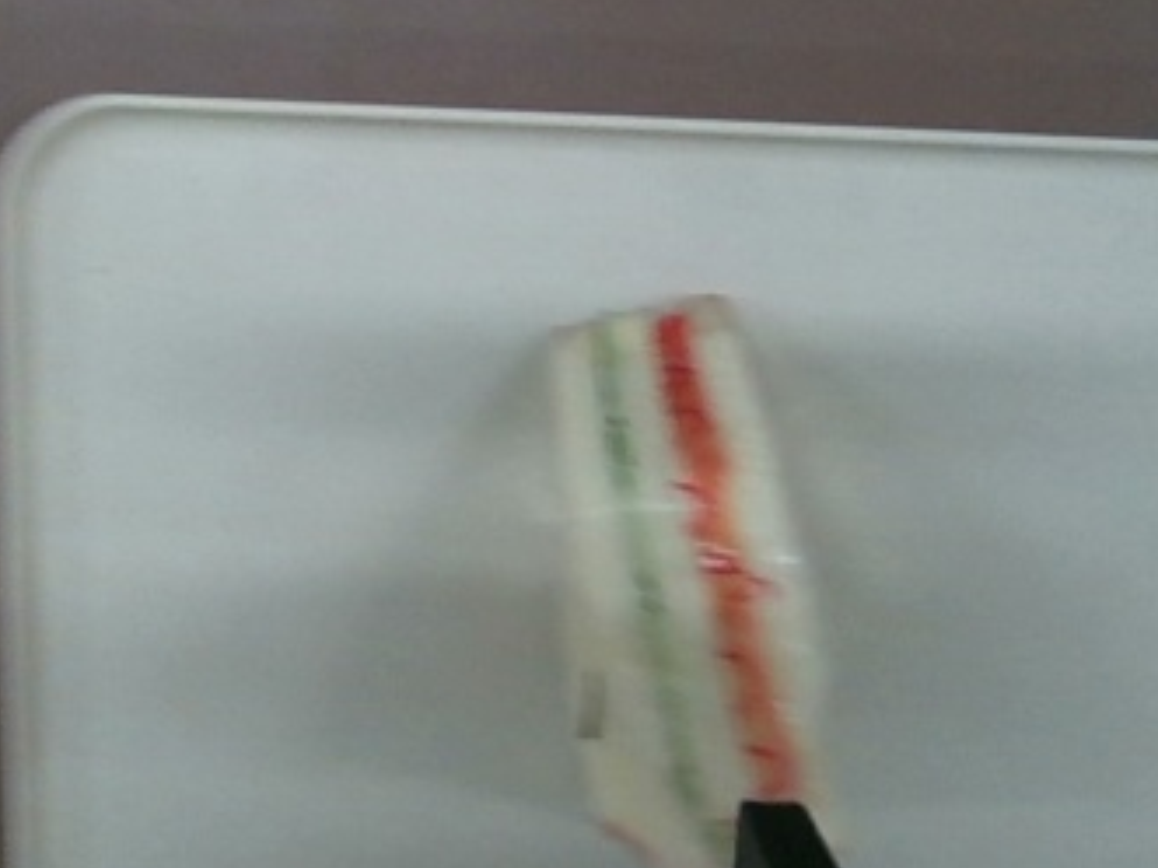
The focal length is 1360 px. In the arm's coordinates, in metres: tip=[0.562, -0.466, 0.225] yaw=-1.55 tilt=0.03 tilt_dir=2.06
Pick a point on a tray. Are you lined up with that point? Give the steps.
Tray: pixel (264, 505)
Going straight down, the gripper lands at: (420, 429)
Gap right in the picture ≈ -0.044 m
Gap up in the picture ≈ -0.021 m
Picture right, in the arm's axes = (cos(yaw), sin(yaw)) = (cos(-1.55), sin(-1.55)) = (0.021, -1.000)
Picture up, in the arm's axes = (-sin(yaw), cos(yaw)) = (1.000, 0.021)
Move = gap right × picture right + gap up × picture up = -0.044 × (0.021, -1.000) + (-0.021) × (1.000, 0.021) = (-0.022, 0.044) m
Target = tip + move = (0.562, -0.466) + (-0.022, 0.044) = (0.540, -0.422) m
Distance to move = √((-0.022)² + 0.044²) = 0.049 m
Lined up (within 0.02 m)? 0.049 ≥ 0.02, so no
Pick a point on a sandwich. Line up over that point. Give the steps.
Sandwich: pixel (683, 575)
Going straight down, the gripper lands at: (420, 429)
Gap right in the picture ≈ 0.066 m
Gap up in the picture ≈ -0.024 m
Picture right, in the arm's axes = (cos(yaw), sin(yaw)) = (cos(-1.55), sin(-1.55)) = (0.021, -1.000)
Picture up, in the arm's axes = (-sin(yaw), cos(yaw)) = (1.000, 0.021)
Move = gap right × picture right + gap up × picture up = 0.066 × (0.021, -1.000) + (-0.024) × (1.000, 0.021) = (-0.023, -0.067) m
Target = tip + move = (0.562, -0.466) + (-0.023, -0.067) = (0.539, -0.533) m
Distance to move = √((-0.023)² + (-0.067)²) = 0.071 m
Lined up to begin with (within 0.02 m)? 0.071 ≥ 0.02, so no
